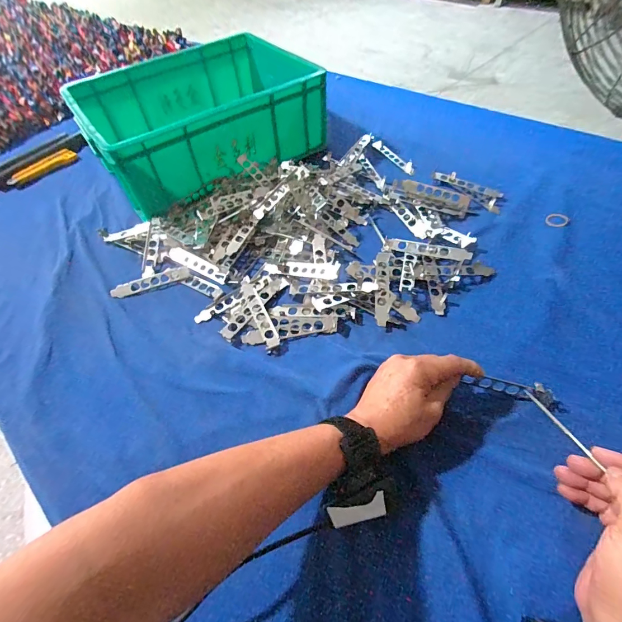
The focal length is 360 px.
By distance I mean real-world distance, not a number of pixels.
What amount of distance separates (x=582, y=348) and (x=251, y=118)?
603 millimetres

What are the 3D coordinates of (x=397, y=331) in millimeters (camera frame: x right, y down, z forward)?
(110, 27, 460)

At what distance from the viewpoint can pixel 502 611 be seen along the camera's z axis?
0.284 m

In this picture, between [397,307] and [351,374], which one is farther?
[397,307]

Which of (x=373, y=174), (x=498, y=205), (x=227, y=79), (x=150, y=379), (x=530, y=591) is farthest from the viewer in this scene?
(x=227, y=79)

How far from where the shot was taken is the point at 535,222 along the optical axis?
57.2 cm

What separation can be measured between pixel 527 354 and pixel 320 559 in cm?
32.6

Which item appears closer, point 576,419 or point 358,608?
point 358,608

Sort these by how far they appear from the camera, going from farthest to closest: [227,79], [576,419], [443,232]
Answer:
[227,79]
[443,232]
[576,419]

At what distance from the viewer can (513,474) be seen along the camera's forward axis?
35.5cm

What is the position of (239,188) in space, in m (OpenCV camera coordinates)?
(-0.121, -0.206, 0.606)

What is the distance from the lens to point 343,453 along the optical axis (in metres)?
0.304

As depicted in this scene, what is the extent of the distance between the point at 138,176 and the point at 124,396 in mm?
349

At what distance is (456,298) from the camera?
1.595ft

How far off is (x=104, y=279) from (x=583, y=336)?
68.2 cm

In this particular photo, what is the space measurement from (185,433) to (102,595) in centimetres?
24.8

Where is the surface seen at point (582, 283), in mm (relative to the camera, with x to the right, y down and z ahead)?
(366, -37, 485)

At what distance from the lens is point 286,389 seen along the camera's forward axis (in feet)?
1.393

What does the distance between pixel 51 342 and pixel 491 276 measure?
2.021 feet

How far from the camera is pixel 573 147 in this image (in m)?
0.692

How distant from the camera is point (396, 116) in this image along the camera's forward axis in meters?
0.846

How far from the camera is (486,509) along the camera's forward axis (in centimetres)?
33.6

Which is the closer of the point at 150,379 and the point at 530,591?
the point at 530,591
